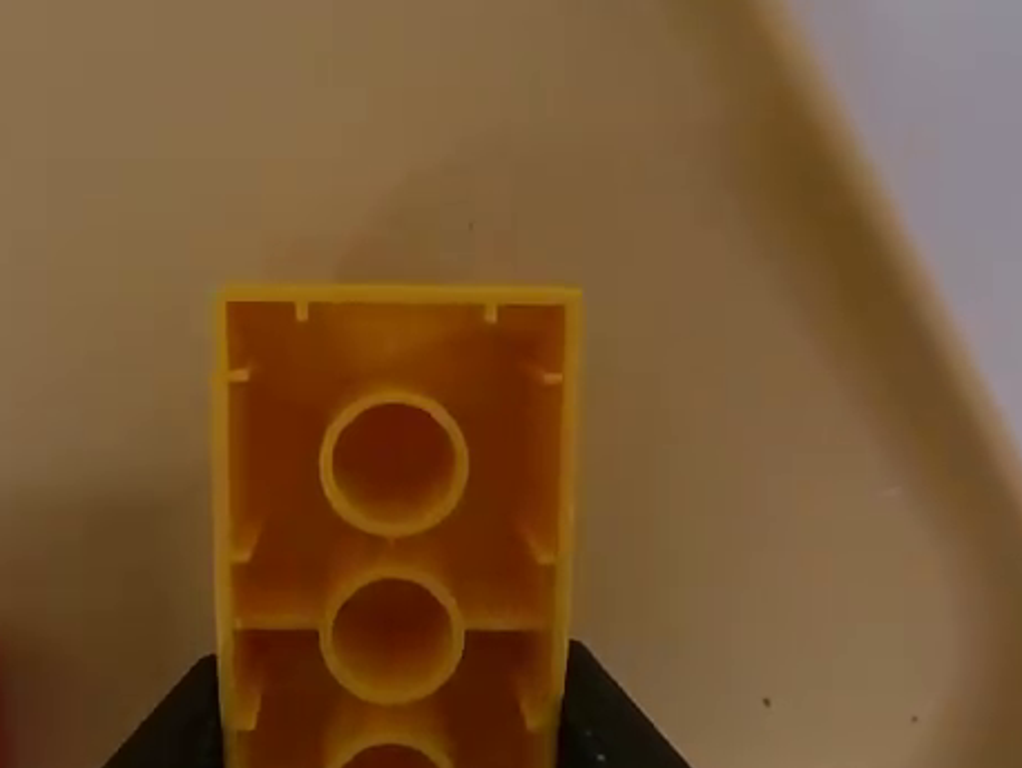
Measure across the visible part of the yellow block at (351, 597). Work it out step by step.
Physical size ≈ 3.2 cm
Endpoints: (217, 597), (567, 597)
Size in pixels = 567 - 217 = 350 px
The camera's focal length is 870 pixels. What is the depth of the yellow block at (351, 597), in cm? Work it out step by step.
Distance from the camera = focal length * physical size / size in pixels = 870 * 3.2 / 350 = 8.0 cm
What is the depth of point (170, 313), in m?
0.099
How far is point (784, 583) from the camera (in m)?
0.105
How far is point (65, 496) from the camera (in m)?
0.101
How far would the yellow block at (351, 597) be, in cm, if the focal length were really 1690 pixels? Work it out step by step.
Distance from the camera = focal length * physical size / size in pixels = 1690 * 3.2 / 350 = 15.5 cm
